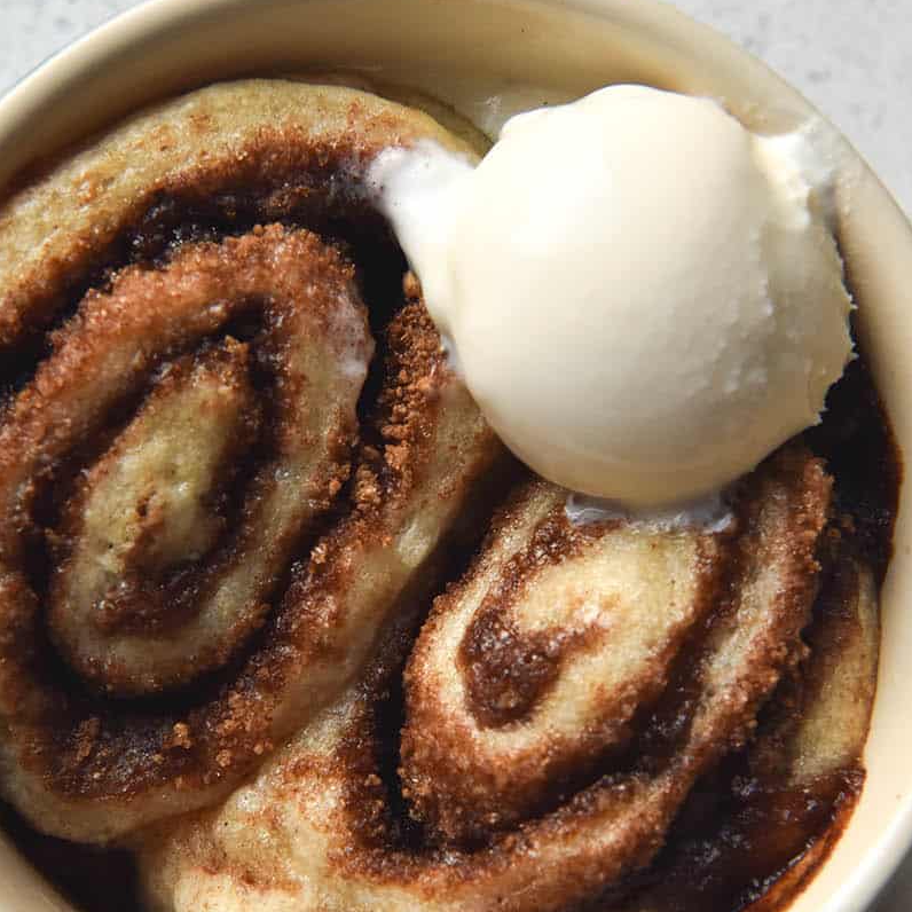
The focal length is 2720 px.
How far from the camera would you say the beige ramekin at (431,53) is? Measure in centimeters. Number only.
25
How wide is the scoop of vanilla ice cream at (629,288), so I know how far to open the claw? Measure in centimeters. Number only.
4
